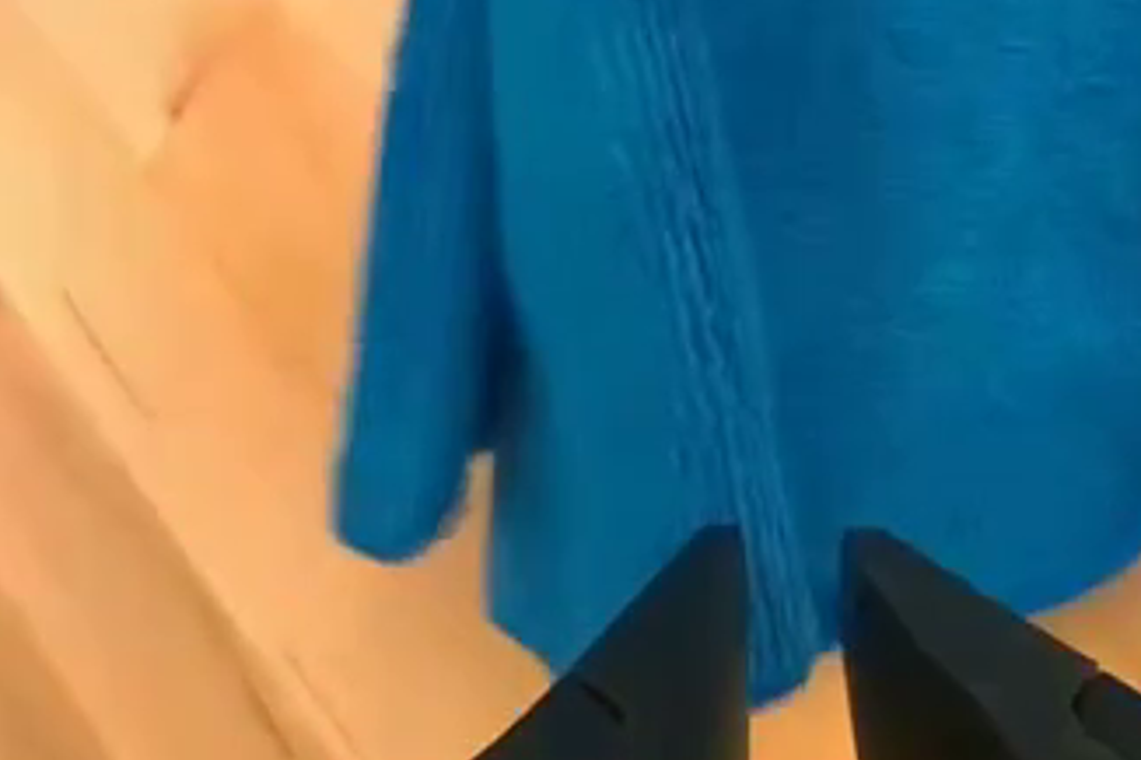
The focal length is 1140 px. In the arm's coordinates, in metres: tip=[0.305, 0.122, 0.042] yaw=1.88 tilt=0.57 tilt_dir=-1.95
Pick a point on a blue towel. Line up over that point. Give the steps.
Blue towel: at (813, 285)
Where the gripper would land: (937, 525)
Error right in the picture: about -0.014 m
Error up in the picture: about 0.031 m
Picture right, in the arm's axes = (cos(yaw), sin(yaw)) = (cos(1.88), sin(1.88)) = (-0.304, 0.953)
Picture up, in the arm's axes = (-sin(yaw), cos(yaw)) = (-0.953, -0.304)
Move = error right * picture right + error up * picture up = -0.014 * (-0.304, 0.953) + 0.031 * (-0.953, -0.304) = (-0.025, -0.023) m
New position = tip + move = (0.305, 0.122) + (-0.025, -0.023) = (0.280, 0.099) m
Length of the move = sqrt((-0.025)^2 + (-0.023)^2) = 0.034 m
Lined up to begin with (within 0.02 m)? 0.034 >= 0.02, so no
